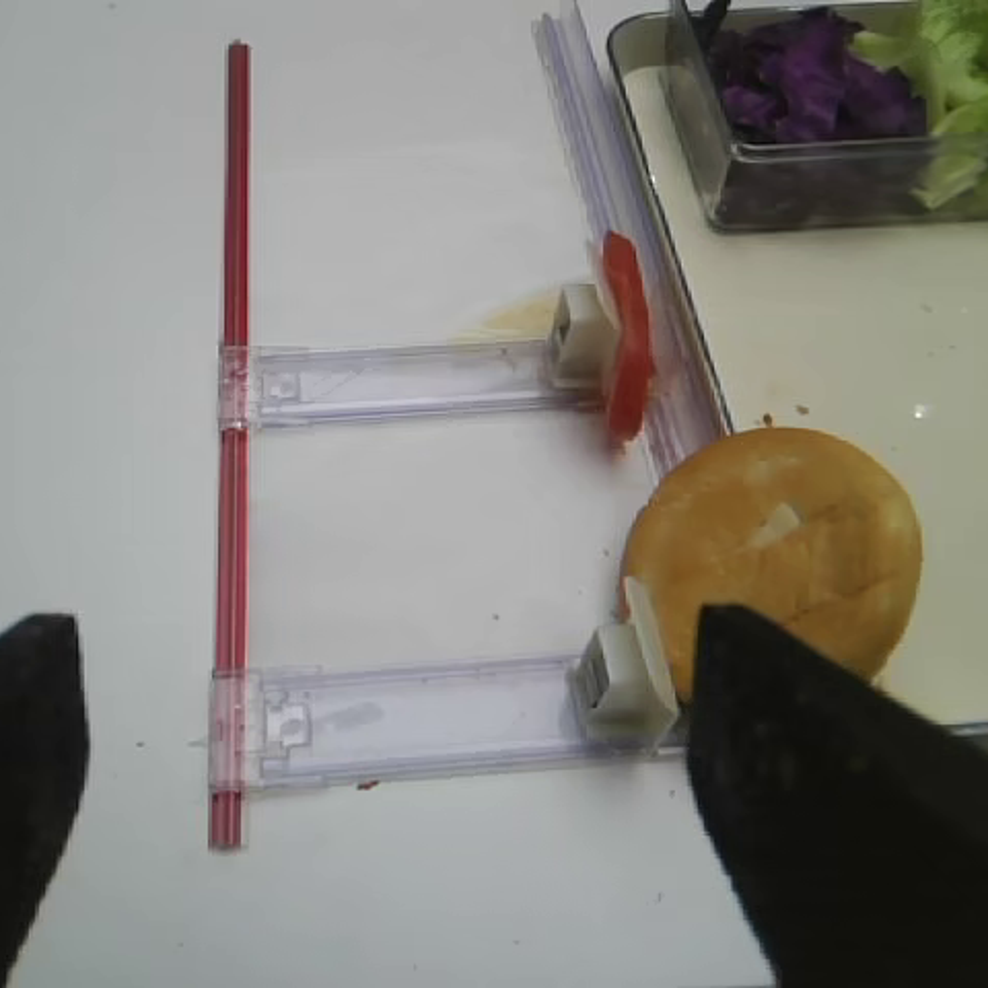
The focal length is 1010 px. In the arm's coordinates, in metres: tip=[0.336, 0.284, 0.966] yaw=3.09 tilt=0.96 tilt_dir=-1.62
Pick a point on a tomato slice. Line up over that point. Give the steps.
Tomato slice: pixel (634, 365)
Spot straight below the gripper: (379, 941)
Gap right in the image ≈ 0.088 m
Gap up in the image ≈ 0.172 m
Image right, in the arm's axes = (cos(yaw), sin(yaw)) = (cos(3.09), sin(3.09)) = (-0.999, 0.052)
Image up, in the arm's axes = (-sin(yaw), cos(yaw)) = (-0.052, -0.999)
Move = gap right * image right + gap up * image up = 0.088 * (-0.999, 0.052) + 0.172 * (-0.052, -0.999) = (-0.097, -0.167) m
Goal = tip + move = (0.336, 0.284) + (-0.097, -0.167) = (0.239, 0.117) m
Length of the move = sqrt((-0.097)^2 + (-0.167)^2) = 0.193 m
Lined up before the move (within 0.02 m)? 0.193 >= 0.02, so no
